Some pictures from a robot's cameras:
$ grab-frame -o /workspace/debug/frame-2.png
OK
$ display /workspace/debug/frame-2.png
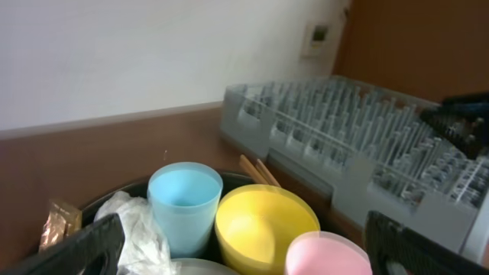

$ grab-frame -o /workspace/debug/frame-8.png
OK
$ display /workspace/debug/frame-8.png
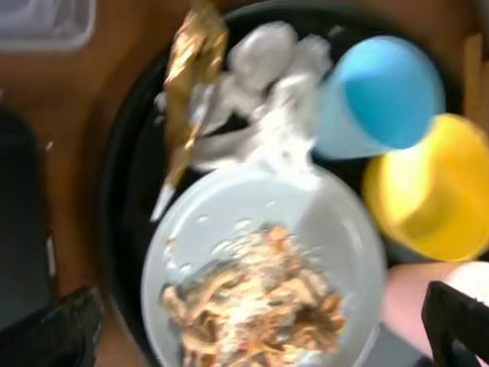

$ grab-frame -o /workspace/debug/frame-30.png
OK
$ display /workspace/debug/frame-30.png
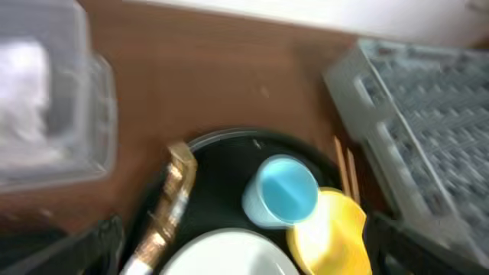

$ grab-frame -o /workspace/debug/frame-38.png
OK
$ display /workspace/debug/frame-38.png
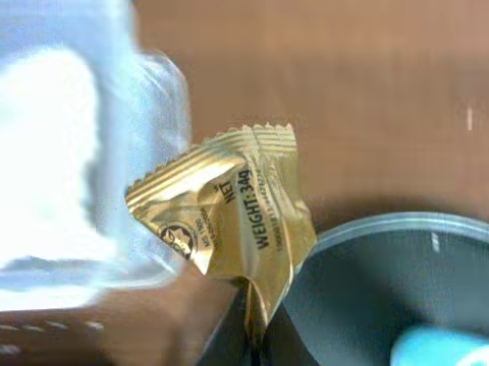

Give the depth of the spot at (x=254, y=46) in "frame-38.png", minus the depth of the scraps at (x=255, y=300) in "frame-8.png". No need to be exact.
6 centimetres
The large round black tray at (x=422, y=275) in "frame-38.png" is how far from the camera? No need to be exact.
26 centimetres
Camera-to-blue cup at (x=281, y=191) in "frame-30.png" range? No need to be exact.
34 centimetres
